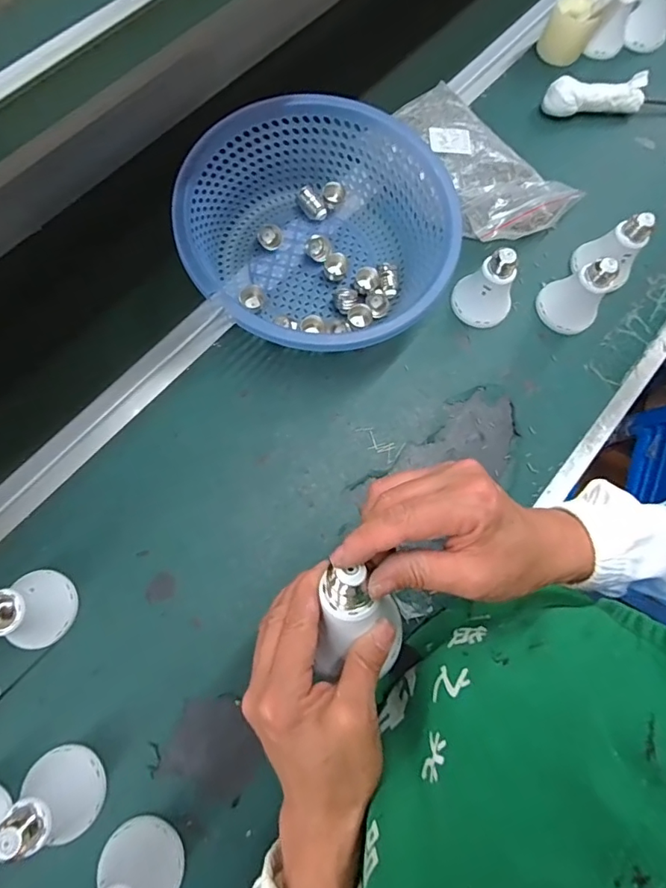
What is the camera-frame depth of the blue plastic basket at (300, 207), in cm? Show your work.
Opposite edges: (171, 222), (462, 222)
Physical size parallel to the image plane ≈ 30.7 cm
Size in the image = 462 - 171 = 291 px
Focal length ≈ 500 px
Depth = focal length · physical size / size in the image = 500 · 30.7 / 291 = 52.7 cm
